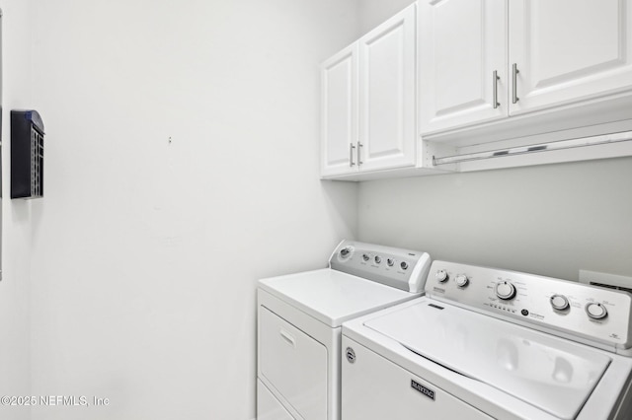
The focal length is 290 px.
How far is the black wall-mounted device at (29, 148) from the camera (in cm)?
93.8
